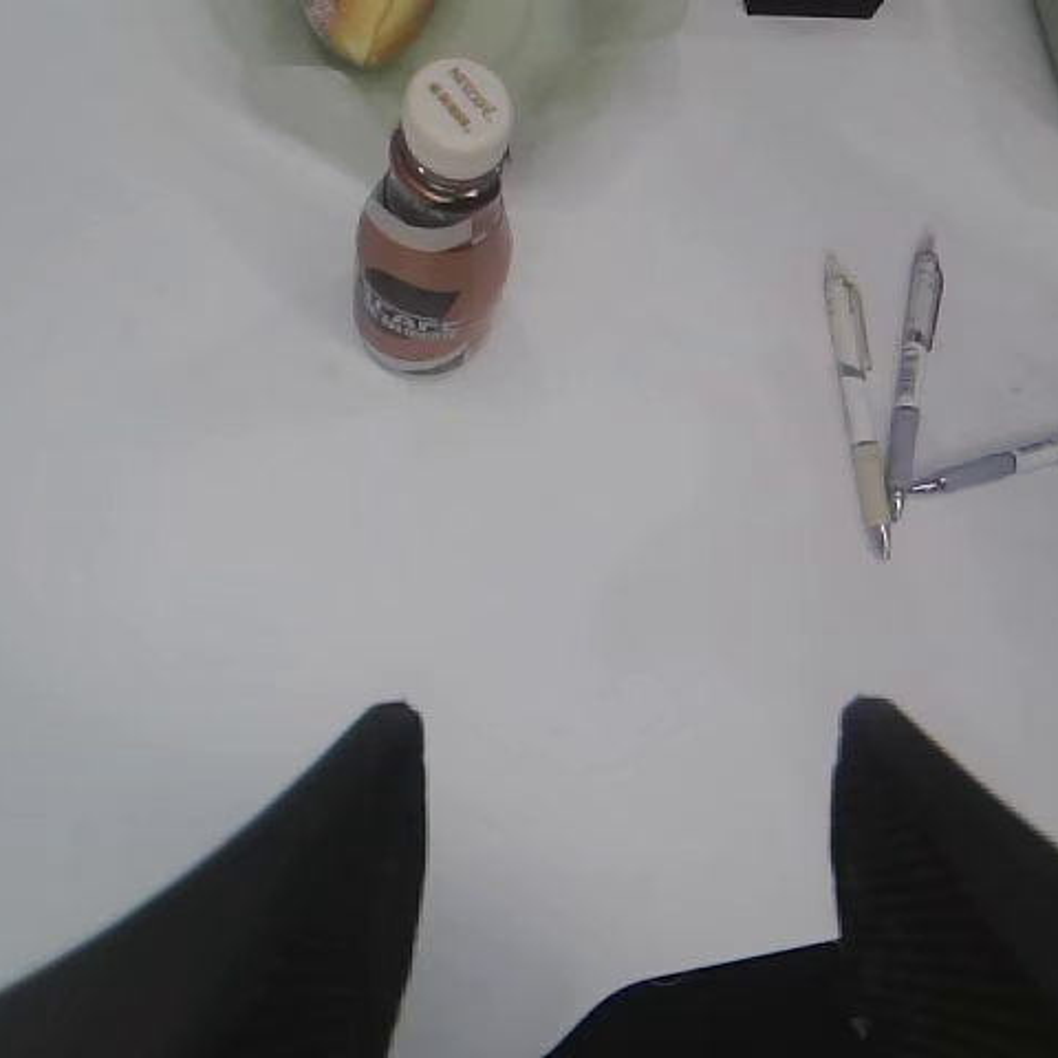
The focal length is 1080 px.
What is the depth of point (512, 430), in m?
0.472
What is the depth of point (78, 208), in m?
0.450
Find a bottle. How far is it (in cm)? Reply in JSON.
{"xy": [430, 236], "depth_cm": 36.2}
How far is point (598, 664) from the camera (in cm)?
45.8
